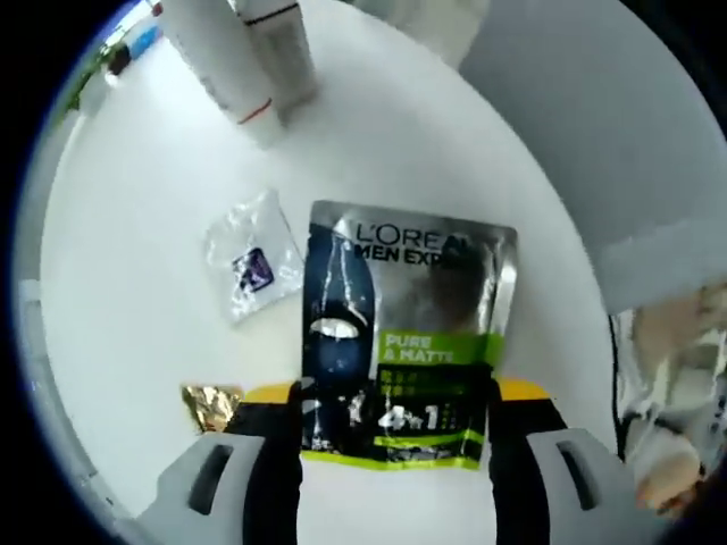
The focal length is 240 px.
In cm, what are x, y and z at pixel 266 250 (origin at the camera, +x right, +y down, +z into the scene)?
(-6.6, -1.6, 12.0)

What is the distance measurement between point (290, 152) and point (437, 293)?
12.0 centimetres

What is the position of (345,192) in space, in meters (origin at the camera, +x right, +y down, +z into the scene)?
(-0.023, -0.048, 0.126)

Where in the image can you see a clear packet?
[252, 269]

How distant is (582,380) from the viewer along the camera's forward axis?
134 millimetres

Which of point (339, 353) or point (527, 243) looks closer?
point (339, 353)

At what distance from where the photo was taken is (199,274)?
0.12 metres

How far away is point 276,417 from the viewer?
7.2cm

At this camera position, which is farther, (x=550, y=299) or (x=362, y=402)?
(x=550, y=299)

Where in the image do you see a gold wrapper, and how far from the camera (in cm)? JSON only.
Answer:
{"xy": [212, 405], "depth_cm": 11.1}

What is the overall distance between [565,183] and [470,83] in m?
0.11

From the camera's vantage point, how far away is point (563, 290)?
0.14m

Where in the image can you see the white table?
(148, 204)

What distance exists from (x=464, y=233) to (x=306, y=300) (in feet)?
0.30

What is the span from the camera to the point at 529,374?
0.13 m

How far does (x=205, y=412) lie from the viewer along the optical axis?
0.11 metres

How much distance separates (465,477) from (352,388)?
0.375 ft

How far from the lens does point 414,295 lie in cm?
11.6

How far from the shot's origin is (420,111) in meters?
0.13
